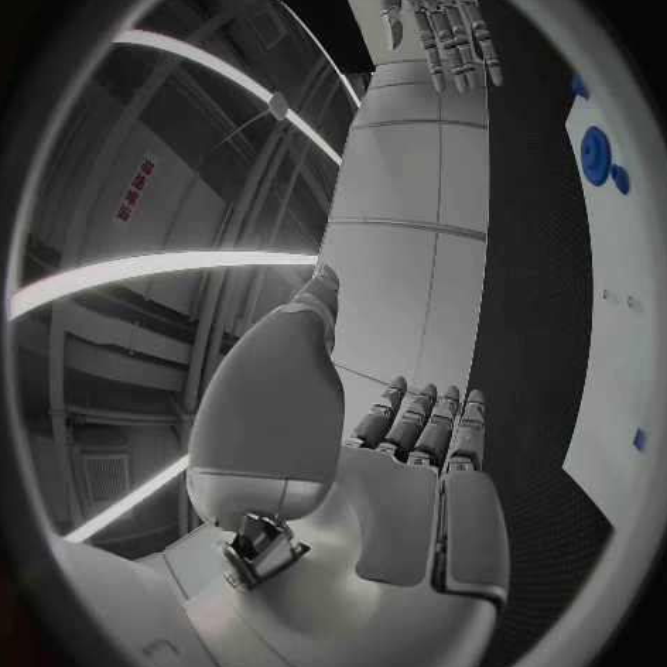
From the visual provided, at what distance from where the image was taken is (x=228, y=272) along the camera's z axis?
2.063 m

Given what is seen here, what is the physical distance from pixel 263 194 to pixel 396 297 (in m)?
2.206

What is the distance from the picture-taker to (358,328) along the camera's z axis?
1.194 meters

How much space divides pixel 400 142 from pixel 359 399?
5.372ft

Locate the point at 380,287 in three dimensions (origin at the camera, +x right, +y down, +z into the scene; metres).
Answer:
(0.294, -0.231, 1.159)

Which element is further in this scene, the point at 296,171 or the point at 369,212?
the point at 296,171

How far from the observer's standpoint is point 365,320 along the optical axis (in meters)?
1.179

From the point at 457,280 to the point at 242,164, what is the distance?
2790 mm

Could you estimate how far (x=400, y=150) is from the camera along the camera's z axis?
121.3 centimetres

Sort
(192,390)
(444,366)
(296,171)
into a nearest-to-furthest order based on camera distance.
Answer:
(444,366) → (192,390) → (296,171)

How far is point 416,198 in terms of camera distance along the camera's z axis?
3.669 ft

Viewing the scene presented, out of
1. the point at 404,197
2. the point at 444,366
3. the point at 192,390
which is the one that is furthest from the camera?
the point at 192,390

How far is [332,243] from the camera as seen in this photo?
4.420 ft

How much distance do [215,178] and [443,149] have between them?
245.3cm

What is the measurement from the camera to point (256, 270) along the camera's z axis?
2.475 meters

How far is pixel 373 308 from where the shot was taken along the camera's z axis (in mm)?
1164

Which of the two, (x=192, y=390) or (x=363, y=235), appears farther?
(x=192, y=390)

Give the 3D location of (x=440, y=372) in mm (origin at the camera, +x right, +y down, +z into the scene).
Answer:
(579, 169, 937)

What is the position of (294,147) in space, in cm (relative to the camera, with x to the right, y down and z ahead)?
(-62.5, -233.4, 244.4)

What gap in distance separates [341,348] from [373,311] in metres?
0.277

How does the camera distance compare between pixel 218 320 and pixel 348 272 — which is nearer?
pixel 348 272

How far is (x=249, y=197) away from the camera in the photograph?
6.730ft

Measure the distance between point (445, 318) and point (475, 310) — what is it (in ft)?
0.586
